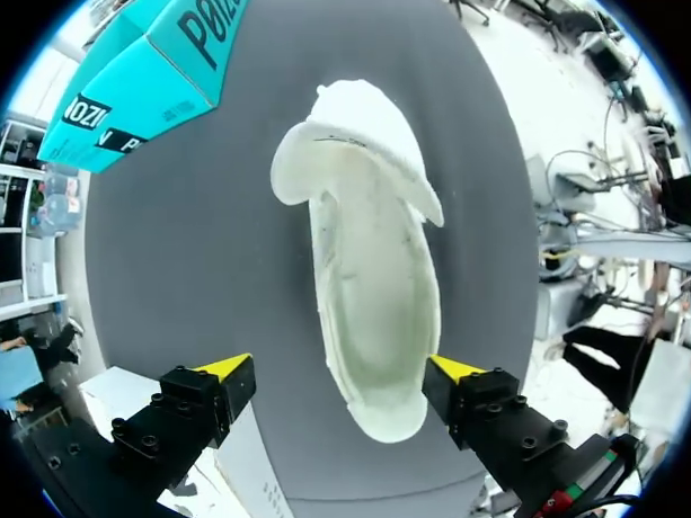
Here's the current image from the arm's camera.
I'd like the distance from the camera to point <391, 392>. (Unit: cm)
13.6
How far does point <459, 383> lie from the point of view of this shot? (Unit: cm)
7.0
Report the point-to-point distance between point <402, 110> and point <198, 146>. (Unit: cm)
24.1
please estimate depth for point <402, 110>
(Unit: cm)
22.3
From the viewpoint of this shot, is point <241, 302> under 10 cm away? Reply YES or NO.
NO
